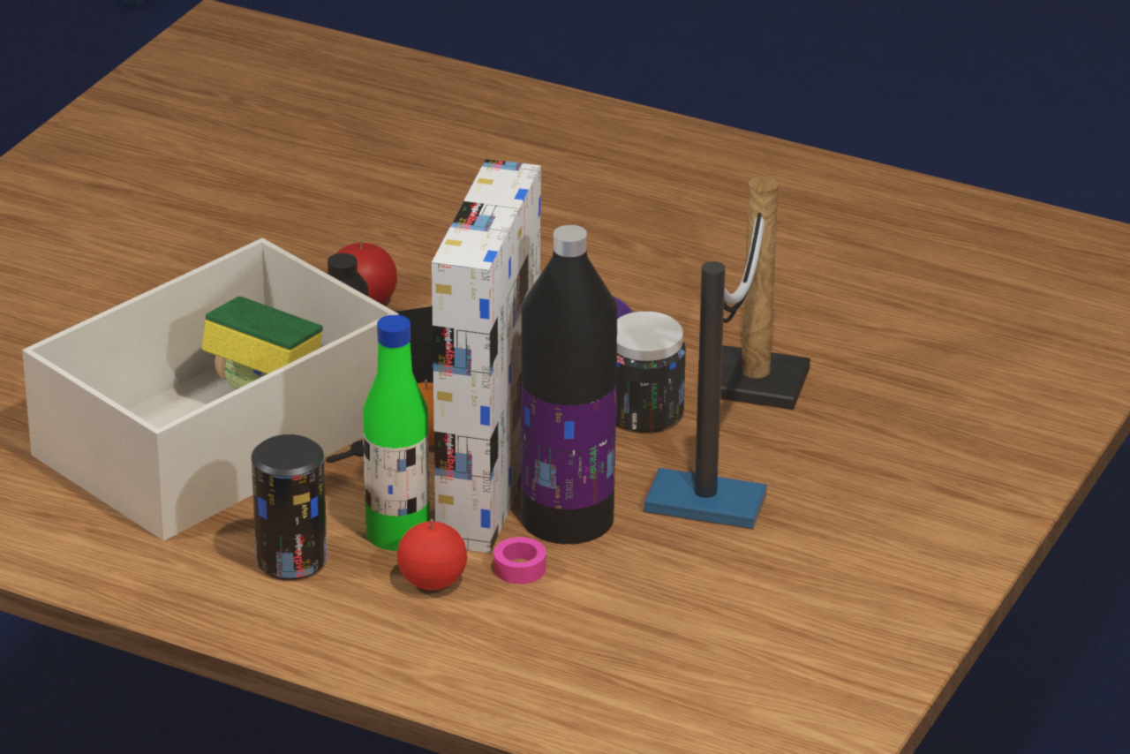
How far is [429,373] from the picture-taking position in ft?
12.03

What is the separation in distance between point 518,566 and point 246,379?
38.9 cm

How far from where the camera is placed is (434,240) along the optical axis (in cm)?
390.1

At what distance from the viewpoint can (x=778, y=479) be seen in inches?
138.90

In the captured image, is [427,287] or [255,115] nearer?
[427,287]

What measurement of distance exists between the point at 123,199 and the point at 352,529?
675mm

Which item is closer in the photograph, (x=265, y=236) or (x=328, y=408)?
(x=328, y=408)

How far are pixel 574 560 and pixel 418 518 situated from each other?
0.490 feet

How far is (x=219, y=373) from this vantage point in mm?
3634

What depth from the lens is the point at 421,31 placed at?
562.6 centimetres

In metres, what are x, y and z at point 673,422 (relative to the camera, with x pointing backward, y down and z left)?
(-3.597, 0.044, -0.106)

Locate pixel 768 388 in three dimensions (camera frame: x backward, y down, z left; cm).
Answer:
(-363.5, 1.2, -20.1)

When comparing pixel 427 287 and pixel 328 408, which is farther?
pixel 427 287

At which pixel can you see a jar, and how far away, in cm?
(650,371), 355.1 cm

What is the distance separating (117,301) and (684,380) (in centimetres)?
61.6

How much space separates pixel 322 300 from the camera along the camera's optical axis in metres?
3.62

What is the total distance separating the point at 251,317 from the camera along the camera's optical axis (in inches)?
140.35

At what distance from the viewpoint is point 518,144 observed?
4079 millimetres
